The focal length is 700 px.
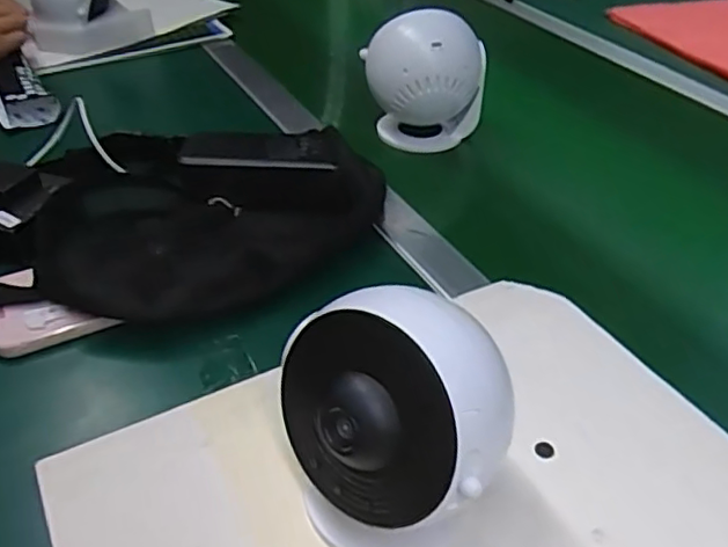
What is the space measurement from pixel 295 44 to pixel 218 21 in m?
0.161

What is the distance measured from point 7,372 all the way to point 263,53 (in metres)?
0.744

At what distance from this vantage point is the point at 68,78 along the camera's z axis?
827 millimetres

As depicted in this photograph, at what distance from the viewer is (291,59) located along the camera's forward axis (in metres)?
1.085

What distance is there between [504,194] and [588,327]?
0.233m

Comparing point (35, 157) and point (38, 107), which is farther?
point (38, 107)

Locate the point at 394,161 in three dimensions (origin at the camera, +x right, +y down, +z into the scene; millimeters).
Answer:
(29, -111, 690)

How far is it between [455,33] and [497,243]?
0.666 feet

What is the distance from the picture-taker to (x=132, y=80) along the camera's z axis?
33.22 inches

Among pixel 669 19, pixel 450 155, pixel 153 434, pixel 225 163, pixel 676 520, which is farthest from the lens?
pixel 669 19

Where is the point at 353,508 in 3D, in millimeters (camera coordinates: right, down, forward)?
(-5, 106, 318)

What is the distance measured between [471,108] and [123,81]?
43.7cm

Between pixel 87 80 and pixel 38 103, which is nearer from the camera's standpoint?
pixel 38 103

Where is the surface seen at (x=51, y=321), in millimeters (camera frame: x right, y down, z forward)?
(-209, 32, 464)

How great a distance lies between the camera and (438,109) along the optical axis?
0.662m

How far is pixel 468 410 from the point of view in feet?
0.933

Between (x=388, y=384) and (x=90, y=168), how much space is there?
386 mm

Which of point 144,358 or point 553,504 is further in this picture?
point 144,358

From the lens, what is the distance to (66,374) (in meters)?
0.445

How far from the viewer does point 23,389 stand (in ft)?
1.432

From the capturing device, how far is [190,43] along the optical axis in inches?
34.96

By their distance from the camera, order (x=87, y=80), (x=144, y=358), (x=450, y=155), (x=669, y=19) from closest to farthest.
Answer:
1. (x=144, y=358)
2. (x=450, y=155)
3. (x=87, y=80)
4. (x=669, y=19)

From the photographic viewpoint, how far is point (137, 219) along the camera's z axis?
1.742ft
